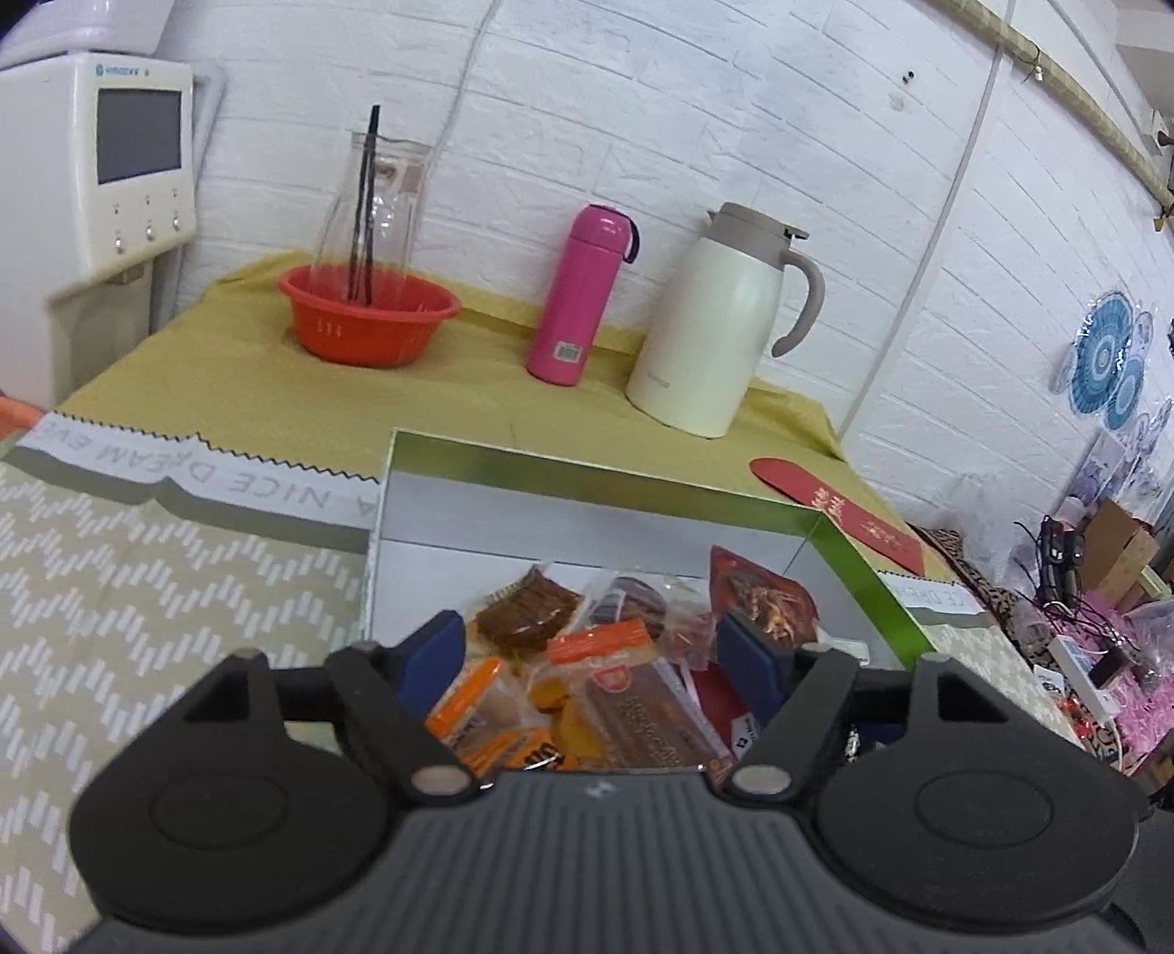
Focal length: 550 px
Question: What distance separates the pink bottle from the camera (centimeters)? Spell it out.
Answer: Fifty-one centimetres.

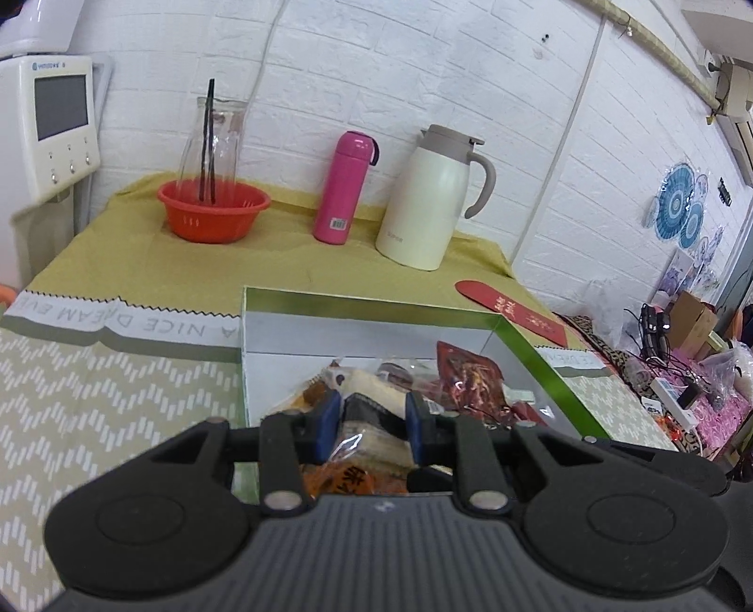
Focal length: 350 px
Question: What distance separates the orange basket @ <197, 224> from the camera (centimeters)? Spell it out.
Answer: Forty-two centimetres.

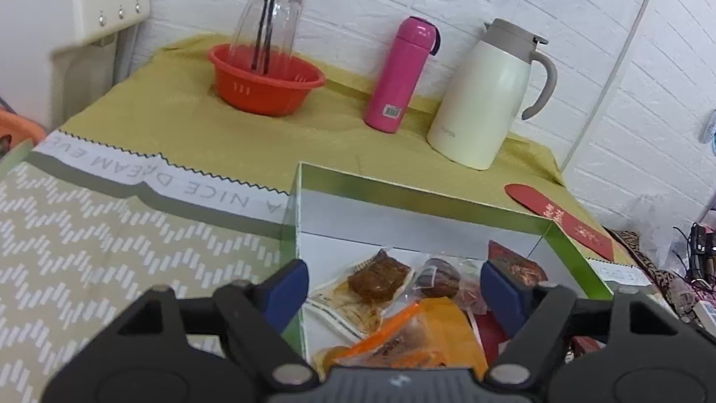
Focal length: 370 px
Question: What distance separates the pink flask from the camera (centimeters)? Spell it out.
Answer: Fifty-six centimetres.

